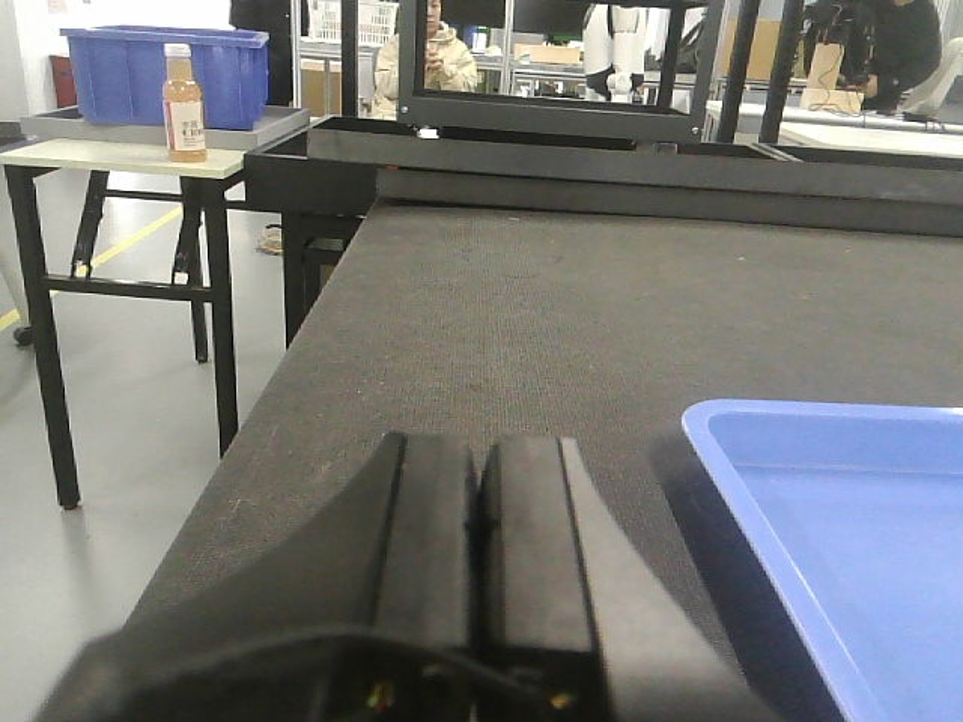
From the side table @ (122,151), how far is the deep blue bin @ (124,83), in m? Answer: 0.137 metres
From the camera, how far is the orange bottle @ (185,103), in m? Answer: 1.195 metres
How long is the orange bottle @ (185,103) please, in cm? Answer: 18.0 centimetres
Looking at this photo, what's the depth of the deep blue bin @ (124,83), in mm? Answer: 1300 millimetres
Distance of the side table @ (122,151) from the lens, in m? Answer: 1.256 metres
